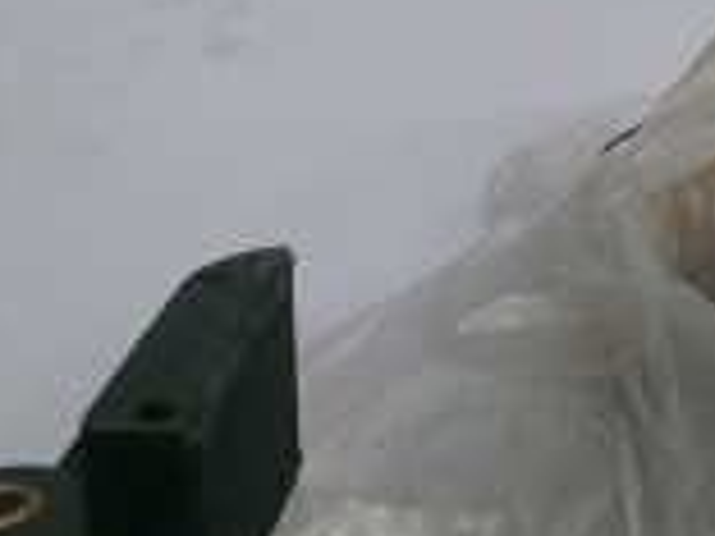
distance from camera to the surface at [639, 84]: 28.1 cm
closest to lens, the surface at [2, 309] or the plastic bag at pixel [570, 474]: The plastic bag at pixel [570, 474]
camera depth of the surface at [460, 194]: 24.4 cm
